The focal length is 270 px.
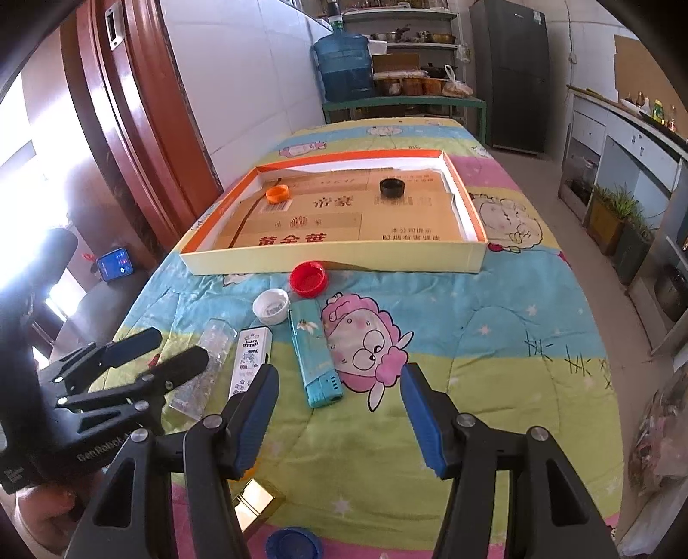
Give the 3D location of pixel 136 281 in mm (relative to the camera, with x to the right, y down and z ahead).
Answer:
(-495, -47, 493)

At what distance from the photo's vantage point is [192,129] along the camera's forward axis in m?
0.330

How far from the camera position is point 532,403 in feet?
0.419

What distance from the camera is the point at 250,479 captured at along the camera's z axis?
0.128m

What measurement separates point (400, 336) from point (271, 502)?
5.33 inches

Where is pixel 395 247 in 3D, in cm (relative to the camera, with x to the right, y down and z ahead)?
(4.2, -4.1, 20.0)

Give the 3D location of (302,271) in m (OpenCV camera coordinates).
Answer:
(-0.033, -0.025, 0.224)

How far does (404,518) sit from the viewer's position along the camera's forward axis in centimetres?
10.3

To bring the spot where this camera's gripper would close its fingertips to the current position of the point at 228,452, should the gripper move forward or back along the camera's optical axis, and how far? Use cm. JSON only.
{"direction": "back", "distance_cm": 6.5}

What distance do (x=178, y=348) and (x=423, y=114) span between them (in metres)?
2.074

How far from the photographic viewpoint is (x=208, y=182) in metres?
0.399

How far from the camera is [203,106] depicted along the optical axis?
335 mm

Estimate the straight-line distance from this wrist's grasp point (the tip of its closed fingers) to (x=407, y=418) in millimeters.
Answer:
52

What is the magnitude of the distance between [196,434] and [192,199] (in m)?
0.429

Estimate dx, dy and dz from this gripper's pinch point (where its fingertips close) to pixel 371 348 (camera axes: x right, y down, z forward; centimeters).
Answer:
(1.9, -0.4, 4.8)

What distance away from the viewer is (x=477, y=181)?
313mm

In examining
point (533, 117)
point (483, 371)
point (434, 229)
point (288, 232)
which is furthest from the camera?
point (533, 117)

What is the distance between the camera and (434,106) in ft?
5.399

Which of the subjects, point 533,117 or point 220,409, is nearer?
point 220,409

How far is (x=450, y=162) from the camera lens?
0.285m

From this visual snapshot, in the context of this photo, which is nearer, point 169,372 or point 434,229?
point 169,372

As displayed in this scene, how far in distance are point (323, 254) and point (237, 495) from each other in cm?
19.1

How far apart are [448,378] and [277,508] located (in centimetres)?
13.3

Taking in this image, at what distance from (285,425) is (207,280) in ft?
0.605

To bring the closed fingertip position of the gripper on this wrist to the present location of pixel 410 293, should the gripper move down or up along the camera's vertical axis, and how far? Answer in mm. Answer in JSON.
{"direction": "up", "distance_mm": 42}

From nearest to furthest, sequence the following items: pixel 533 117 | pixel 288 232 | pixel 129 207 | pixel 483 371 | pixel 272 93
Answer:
pixel 483 371 → pixel 288 232 → pixel 129 207 → pixel 272 93 → pixel 533 117
